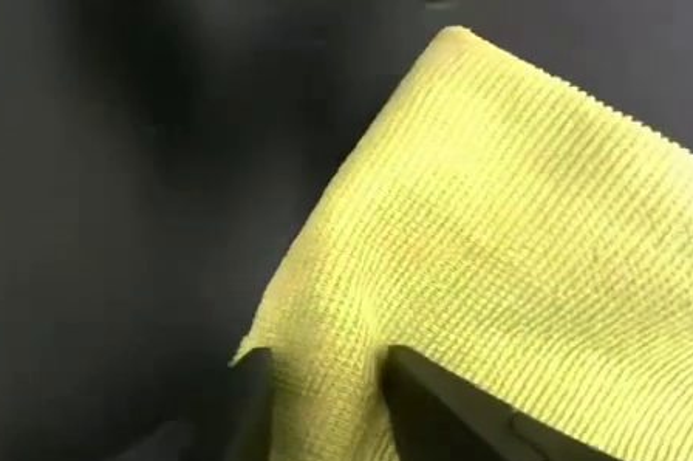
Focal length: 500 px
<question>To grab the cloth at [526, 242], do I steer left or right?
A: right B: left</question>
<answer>A</answer>
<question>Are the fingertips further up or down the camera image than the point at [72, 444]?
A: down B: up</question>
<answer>B</answer>
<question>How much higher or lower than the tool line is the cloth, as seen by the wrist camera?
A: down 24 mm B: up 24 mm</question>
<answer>B</answer>
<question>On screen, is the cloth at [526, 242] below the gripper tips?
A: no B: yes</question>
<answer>A</answer>
